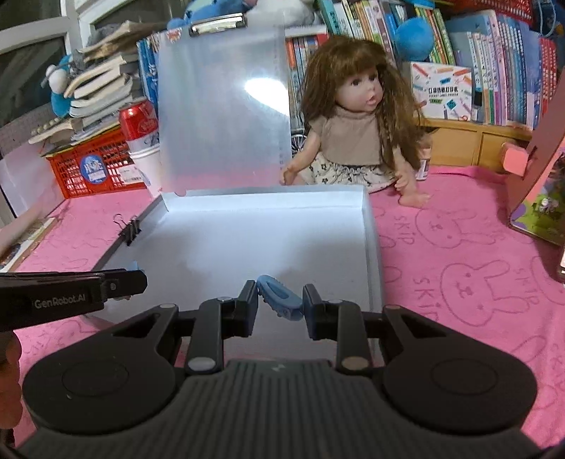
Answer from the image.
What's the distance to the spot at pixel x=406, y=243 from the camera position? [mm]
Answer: 277 mm
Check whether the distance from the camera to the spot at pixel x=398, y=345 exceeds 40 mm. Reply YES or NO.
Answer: YES
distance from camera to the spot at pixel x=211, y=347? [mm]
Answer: 63 mm
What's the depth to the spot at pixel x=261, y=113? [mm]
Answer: 389 mm
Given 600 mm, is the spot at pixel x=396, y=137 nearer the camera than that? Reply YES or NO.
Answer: YES
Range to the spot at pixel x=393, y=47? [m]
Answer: 0.356 m
